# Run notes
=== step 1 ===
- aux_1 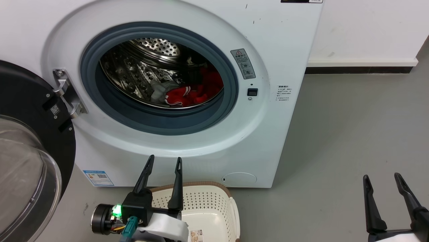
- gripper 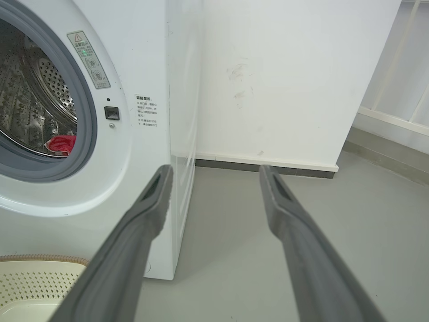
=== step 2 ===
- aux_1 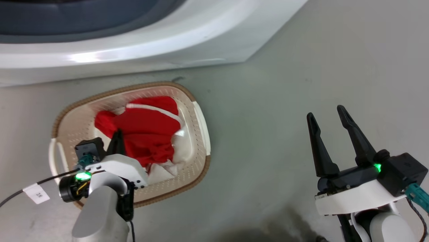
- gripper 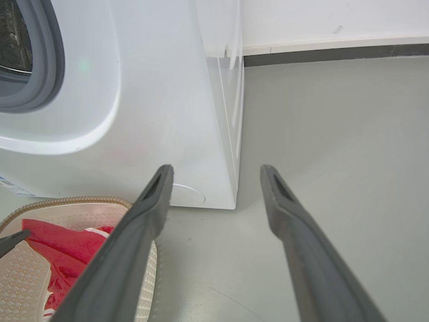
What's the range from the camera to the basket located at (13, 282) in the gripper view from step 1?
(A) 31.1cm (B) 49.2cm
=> (B)
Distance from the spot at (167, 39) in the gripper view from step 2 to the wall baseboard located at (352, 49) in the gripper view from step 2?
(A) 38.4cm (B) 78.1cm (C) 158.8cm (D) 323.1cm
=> (B)
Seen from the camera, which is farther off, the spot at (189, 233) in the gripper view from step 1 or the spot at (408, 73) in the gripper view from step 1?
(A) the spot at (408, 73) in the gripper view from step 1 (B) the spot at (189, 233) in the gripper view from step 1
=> (A)
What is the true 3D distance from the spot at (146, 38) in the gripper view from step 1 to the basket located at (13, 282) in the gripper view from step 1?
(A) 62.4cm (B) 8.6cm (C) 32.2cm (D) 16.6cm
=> (A)
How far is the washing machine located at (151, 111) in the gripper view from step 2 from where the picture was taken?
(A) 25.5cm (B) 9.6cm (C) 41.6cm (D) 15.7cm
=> (A)
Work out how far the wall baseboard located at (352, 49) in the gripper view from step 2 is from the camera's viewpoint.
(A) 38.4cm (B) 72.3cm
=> (B)
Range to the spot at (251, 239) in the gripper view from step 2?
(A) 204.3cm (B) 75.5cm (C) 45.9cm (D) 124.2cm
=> (C)
